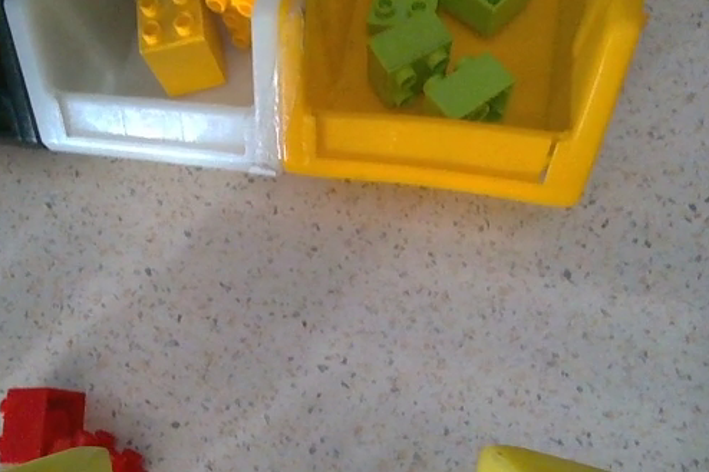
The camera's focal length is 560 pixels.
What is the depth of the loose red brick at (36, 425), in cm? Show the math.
Physical span ≈ 3.3 cm
Endpoints: (3, 425), (82, 425)
Span in the image = 82 − 3 = 79 px
Distance = focal length × physical span / span in the image = 560 × 3.3 / 79 = 23.4 cm
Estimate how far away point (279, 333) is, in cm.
25.4
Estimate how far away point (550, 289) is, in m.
0.24
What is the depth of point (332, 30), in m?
0.25
